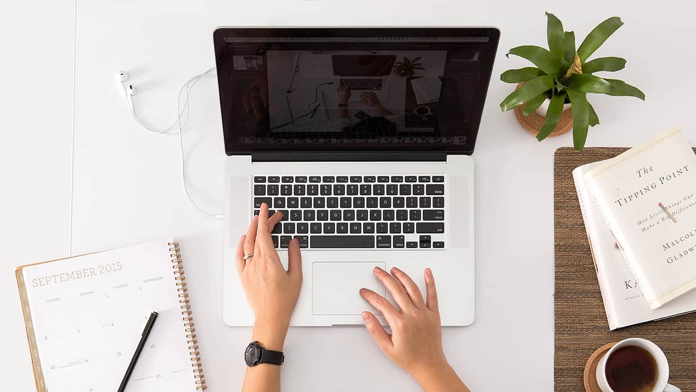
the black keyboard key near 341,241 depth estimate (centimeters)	100.9
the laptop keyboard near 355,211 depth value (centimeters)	101.3
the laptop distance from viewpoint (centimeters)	102.6
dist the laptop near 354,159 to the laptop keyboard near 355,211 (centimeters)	7.5
